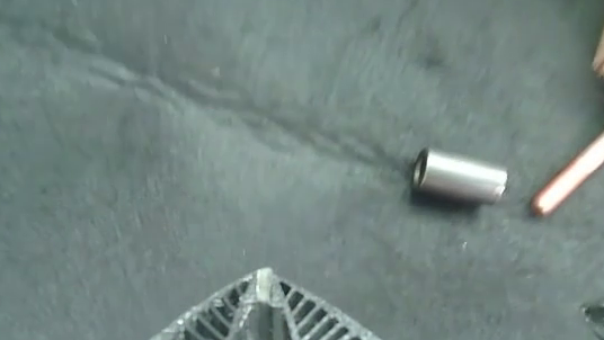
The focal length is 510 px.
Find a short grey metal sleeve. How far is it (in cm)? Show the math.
Pixel: (459, 175)
Endpoints: (414, 168), (505, 189)
Size in the image = sqrt((505 - 414)^2 + (189 - 168)^2) = 93 px
Physical size ≈ 3.6 cm
Distance from the camera = focal length * physical size / size in the image = 510 * 3.6 / 93 = 19.7 cm
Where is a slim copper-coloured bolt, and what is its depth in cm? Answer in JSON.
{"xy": [594, 168], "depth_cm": 21.1}
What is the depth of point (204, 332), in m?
0.11
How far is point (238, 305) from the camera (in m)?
0.12
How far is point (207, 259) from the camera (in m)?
0.19
